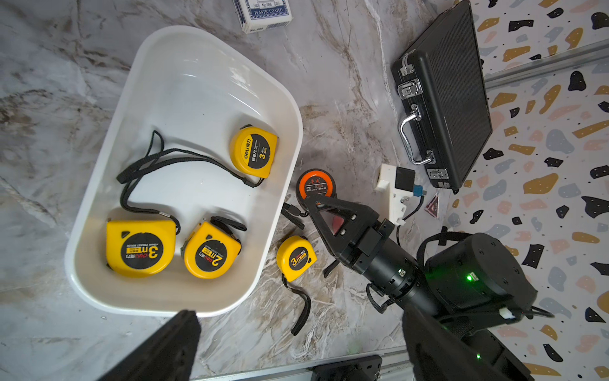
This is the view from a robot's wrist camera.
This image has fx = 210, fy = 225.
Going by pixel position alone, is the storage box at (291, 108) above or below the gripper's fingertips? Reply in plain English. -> The storage box at (291, 108) appears above the gripper's fingertips in the photo.
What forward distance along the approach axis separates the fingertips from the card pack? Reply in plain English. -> Measured along the approach axis, the fingertips are short of the card pack by 26.6 centimeters.
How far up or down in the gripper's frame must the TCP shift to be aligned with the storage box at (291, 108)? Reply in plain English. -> For the arm to point straight at the storage box at (291, 108), its up/down shift in the gripper's frame is 6.3 centimeters up.
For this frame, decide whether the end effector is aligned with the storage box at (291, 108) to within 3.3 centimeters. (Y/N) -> N.
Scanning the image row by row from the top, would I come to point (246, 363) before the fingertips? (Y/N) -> N.
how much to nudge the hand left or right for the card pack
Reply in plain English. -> The left-right offset of the card pack with respect to the end effector is 4.5 centimeters to the left.
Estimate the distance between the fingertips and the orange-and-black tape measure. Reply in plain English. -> From the fingertips, the distance to the orange-and-black tape measure comes to 22.4 centimeters.
